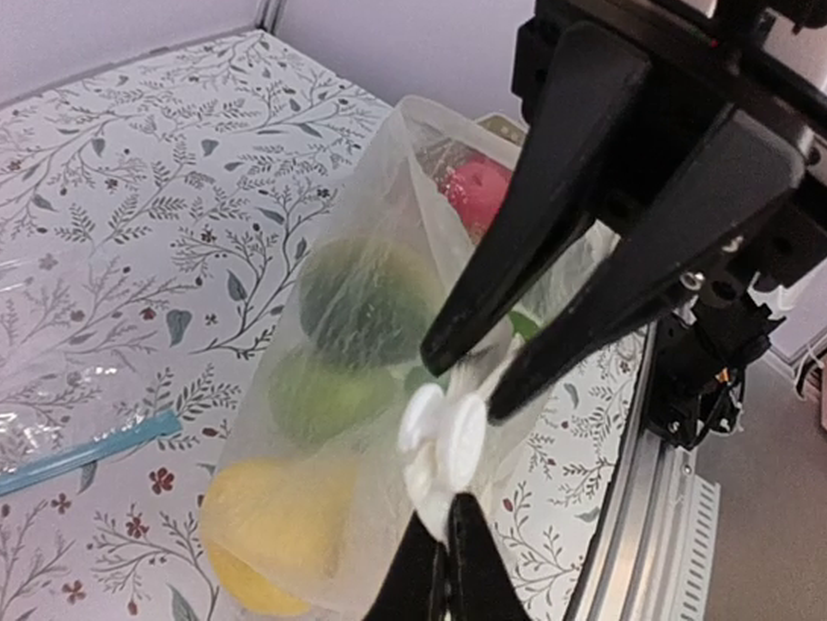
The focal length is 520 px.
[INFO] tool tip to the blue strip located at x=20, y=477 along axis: 7.5 cm.
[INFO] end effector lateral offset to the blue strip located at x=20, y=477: 25.9 cm left.
